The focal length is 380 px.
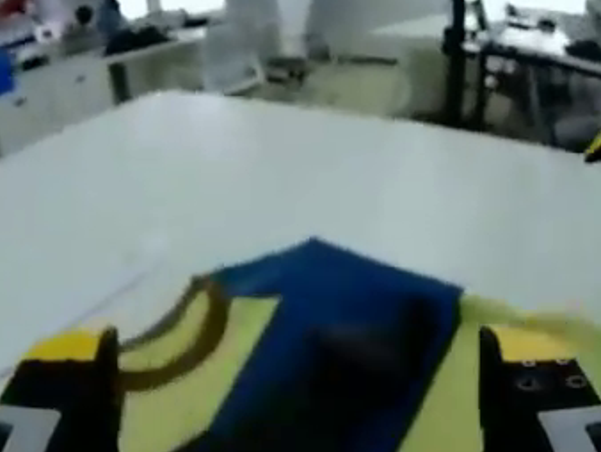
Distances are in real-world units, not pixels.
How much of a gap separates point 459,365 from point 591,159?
0.617 feet

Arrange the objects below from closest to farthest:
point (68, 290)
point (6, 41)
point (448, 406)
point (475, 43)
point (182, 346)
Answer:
point (448, 406)
point (182, 346)
point (68, 290)
point (475, 43)
point (6, 41)

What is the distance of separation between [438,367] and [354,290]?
0.094m

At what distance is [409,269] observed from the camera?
318 millimetres

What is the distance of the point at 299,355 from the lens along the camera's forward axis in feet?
0.825

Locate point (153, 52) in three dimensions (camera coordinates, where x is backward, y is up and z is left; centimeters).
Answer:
(-237.1, 122.2, 106.8)

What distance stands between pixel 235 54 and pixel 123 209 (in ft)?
7.278

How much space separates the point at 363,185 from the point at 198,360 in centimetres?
28.5

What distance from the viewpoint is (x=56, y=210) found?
0.439 meters

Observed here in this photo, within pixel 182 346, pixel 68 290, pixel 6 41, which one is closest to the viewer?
pixel 182 346

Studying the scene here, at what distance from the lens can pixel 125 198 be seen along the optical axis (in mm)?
459

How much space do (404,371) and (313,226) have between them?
0.620 feet

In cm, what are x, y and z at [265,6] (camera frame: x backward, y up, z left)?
(-375.9, 247.3, 39.4)

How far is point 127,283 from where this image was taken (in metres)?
0.323

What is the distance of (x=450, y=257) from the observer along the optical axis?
1.067 ft

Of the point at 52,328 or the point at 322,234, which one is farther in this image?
the point at 322,234

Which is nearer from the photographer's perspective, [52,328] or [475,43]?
[52,328]

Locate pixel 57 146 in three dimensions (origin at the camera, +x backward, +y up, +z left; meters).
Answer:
(-0.659, 0.148, 0.508)

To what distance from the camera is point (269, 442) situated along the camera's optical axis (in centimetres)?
19.7

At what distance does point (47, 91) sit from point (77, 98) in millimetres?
211

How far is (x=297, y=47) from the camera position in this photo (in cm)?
358.8

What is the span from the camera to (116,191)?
1.557ft
